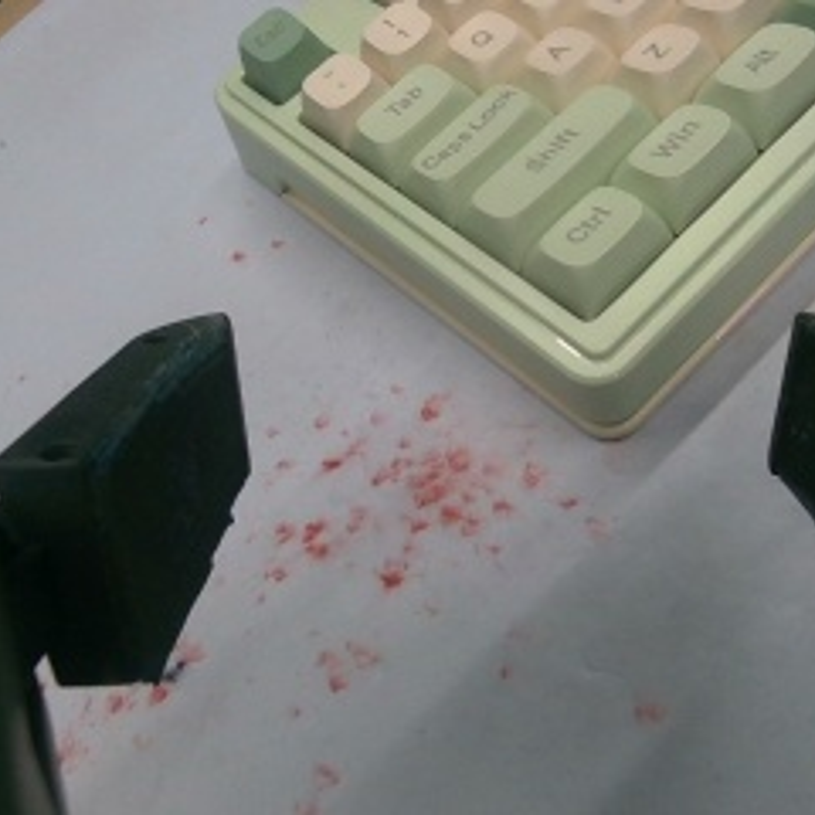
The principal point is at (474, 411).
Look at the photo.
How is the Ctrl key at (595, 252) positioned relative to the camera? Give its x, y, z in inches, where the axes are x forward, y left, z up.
(5.0, -0.8, 1.1)
